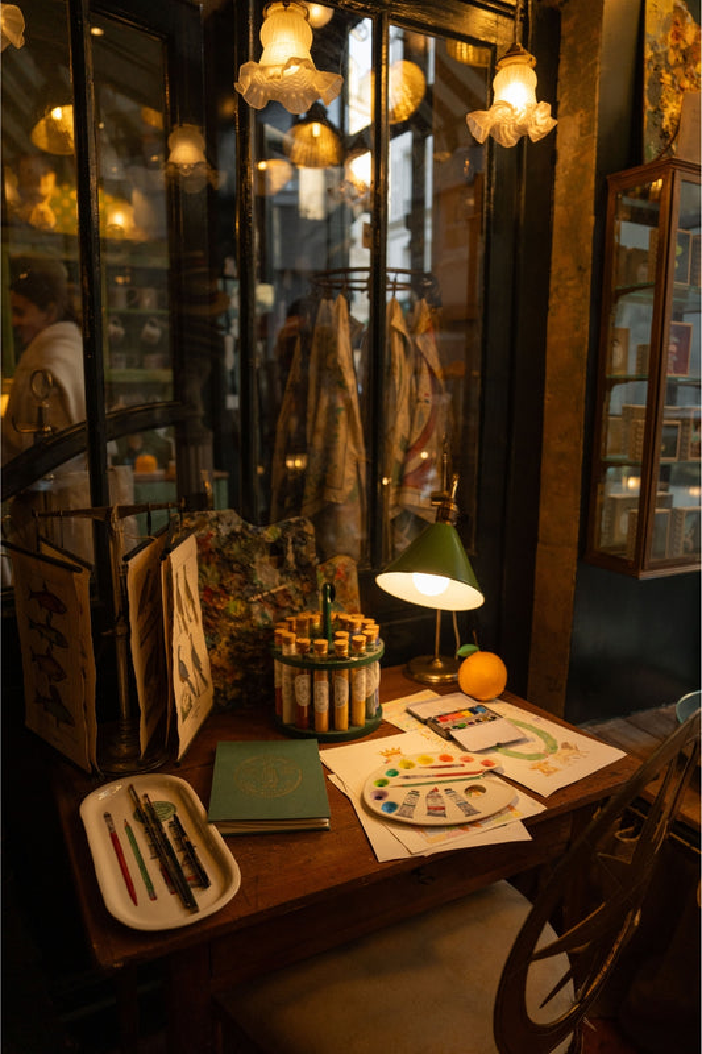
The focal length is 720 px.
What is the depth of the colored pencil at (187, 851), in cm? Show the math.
Edges: (171, 817), (206, 889)
Physical span across the line of sight ≈ 12.6 cm
Apparent span = √((206 − 171)² + (889 − 817)²) = 80 px
Distance = focal length × physical span ÷ apparent span = 720 × 12.6 ÷ 80 = 113.4 cm
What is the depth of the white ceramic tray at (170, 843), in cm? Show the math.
Edges: (134, 776), (185, 926)
Physical span across the line of sight ≈ 24.9 cm
Apparent span = √((185 − 134)² + (926 − 776)²) = 158 px
Distance = focal length × physical span ÷ apparent span = 720 × 24.9 ÷ 158 = 113.5 cm
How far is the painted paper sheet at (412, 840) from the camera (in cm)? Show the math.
Edges: (321, 751), (543, 808)
Physical span across the line of sight ≈ 38.7 cm
Apparent span = √((543 − 321)² + (808 − 751)²) = 229 px
Distance = focal length × physical span ÷ apparent span = 720 × 38.7 ÷ 229 = 121.7 cm
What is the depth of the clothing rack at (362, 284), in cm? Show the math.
Edges: (313, 278), (440, 292)
Physical span across the line of sight ≈ 37.6 cm
Apparent span = √((440 − 313)² + (292 − 278)²) = 128 px
Distance = focal length × physical span ÷ apparent span = 720 × 37.6 ÷ 128 = 211.5 cm
